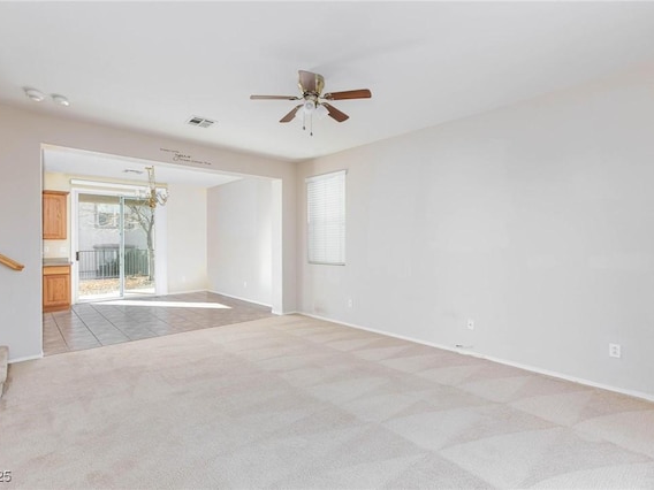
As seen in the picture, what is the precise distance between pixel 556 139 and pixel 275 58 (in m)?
2.75

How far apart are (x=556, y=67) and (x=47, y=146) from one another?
17.1 ft

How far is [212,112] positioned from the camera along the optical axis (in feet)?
12.5

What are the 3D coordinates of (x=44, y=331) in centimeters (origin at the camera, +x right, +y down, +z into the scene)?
(-414, 127, 493)

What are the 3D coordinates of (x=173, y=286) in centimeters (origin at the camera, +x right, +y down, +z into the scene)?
(-383, 104, 850)

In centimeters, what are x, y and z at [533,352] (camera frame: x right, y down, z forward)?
(210, 110, 363)

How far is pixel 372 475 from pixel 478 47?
297cm

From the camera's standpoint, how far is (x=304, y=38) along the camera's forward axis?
2447 mm

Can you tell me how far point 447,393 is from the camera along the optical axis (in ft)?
9.96

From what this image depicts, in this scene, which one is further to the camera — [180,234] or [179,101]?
[180,234]

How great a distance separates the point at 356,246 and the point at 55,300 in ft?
19.0

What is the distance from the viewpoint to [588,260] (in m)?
3.28

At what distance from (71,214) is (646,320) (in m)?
9.02

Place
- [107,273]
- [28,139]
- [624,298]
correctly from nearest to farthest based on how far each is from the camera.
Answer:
[624,298] → [28,139] → [107,273]

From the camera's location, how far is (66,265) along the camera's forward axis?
6462 mm

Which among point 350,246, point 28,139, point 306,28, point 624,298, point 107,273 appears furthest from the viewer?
point 107,273

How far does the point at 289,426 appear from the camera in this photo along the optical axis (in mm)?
2472

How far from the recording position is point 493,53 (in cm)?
273

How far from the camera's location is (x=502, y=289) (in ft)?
12.6

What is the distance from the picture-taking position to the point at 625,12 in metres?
2.27

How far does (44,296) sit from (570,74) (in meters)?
8.39

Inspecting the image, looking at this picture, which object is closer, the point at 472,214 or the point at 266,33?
the point at 266,33
